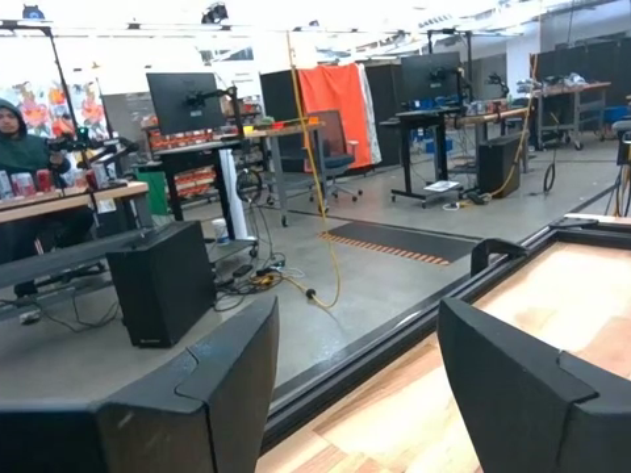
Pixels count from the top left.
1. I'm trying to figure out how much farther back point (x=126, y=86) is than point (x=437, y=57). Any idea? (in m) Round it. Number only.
1.2
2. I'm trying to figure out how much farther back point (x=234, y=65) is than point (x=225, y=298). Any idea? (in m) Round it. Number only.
2.4
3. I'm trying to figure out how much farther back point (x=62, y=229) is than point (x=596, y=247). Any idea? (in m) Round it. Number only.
1.9
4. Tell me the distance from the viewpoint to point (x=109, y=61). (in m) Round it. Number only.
4.5
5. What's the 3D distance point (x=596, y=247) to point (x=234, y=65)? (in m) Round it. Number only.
5.3
